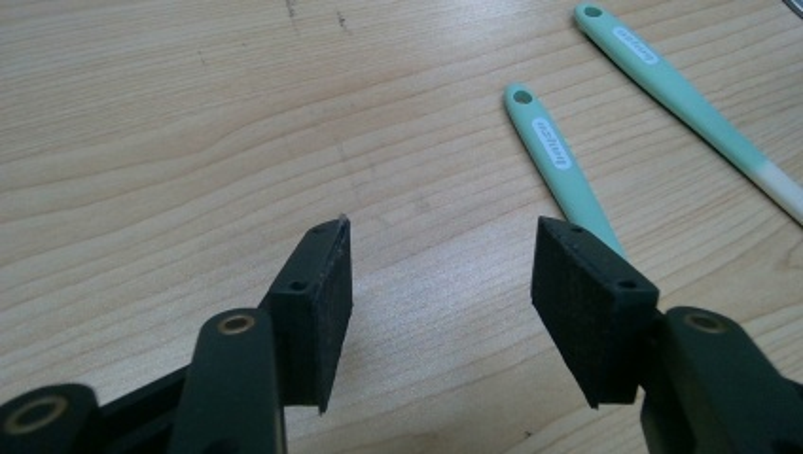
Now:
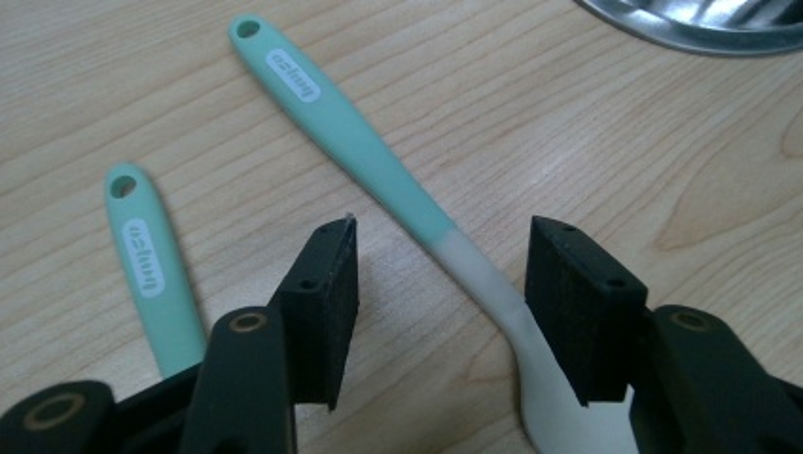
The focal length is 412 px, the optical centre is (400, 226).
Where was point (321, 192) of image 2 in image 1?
[654, 127]
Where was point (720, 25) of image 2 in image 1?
out of view
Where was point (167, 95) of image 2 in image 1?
[529, 47]
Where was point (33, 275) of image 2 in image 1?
[454, 147]
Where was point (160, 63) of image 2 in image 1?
[519, 25]
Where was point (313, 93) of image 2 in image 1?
[653, 59]
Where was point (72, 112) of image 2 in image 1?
[461, 47]
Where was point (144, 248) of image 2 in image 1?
[552, 137]
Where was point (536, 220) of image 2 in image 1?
on the gripper
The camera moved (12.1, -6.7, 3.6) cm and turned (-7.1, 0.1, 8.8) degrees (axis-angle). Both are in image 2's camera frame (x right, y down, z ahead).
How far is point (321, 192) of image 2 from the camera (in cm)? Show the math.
Match in image 1: (654, 127)
Lens distortion: small
With the camera's turn undone = (654, 127) rotated by (7.1, -0.1, -8.8) degrees = (641, 31)
Disparity in x = 641 - 321 = 320 px
Pixels from centre = 641 - 400 = 241 px
Depth = (focal length × move right - pixels from centre × move ahead) / disparity = (412 × 12.1 - 241 × 3.6) / 320 = (4985.2 - 867.6) / 320 = 4117.6 / 320 = 12.9 cm
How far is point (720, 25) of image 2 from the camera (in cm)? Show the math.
Match in image 1: out of view, so can't triangulate
Estimated depth ≈ 14.1 cm
